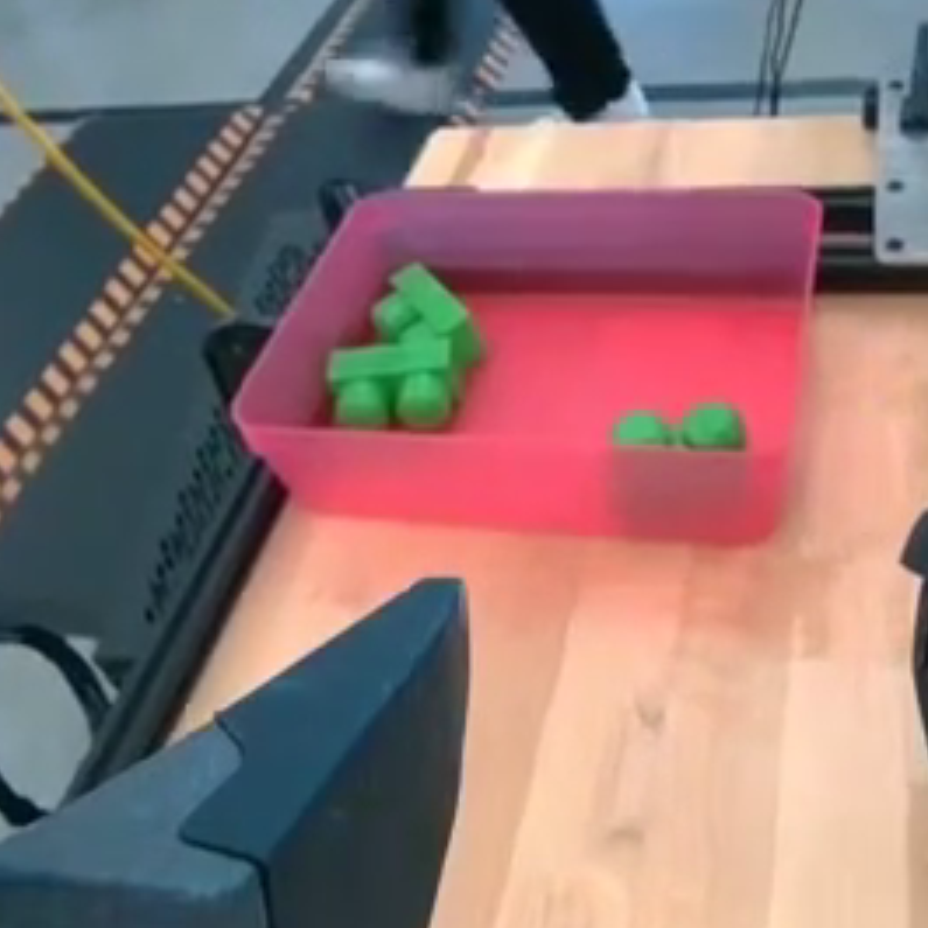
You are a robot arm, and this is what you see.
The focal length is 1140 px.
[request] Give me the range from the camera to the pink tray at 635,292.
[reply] 0.621 m
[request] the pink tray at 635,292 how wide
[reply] 0.260 m
